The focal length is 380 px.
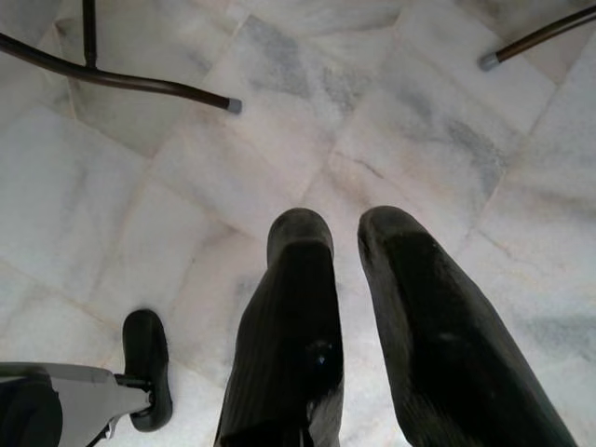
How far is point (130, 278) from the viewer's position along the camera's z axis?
25.99 inches

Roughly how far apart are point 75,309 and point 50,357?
9.0 centimetres

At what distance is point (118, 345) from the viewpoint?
2.125 ft

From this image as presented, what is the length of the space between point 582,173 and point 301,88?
52.8 cm

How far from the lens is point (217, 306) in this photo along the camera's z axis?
25.59 inches

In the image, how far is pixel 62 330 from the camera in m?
0.653

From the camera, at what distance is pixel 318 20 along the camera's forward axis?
0.702 metres

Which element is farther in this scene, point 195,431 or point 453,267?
point 195,431

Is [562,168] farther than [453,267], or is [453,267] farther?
[562,168]

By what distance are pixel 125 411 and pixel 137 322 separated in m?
0.181

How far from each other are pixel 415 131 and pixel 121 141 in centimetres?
54.2

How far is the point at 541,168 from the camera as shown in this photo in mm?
663

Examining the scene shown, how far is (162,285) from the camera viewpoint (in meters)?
0.657

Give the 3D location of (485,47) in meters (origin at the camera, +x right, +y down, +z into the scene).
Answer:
(0.348, -0.325, 0.684)

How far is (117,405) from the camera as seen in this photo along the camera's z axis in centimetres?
44.5

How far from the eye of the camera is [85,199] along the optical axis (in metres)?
0.678

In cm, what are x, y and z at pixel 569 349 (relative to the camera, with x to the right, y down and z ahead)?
(46.9, 21.9, 64.0)

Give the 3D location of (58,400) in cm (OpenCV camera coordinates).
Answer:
(-20.7, 15.4, 32.1)

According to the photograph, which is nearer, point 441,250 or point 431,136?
point 441,250

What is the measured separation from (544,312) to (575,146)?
0.302m

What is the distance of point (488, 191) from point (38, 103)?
33.51 inches
